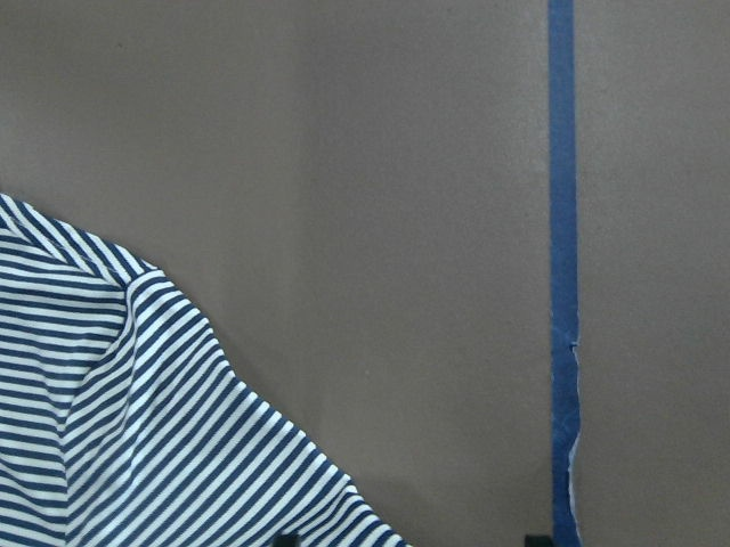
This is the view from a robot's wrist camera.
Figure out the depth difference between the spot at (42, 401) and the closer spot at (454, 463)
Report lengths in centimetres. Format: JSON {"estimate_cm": 3.9}
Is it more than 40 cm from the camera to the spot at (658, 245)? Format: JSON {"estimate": false}
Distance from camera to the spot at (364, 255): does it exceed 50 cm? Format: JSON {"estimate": false}
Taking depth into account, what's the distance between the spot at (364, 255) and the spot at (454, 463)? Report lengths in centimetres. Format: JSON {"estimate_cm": 9.0}
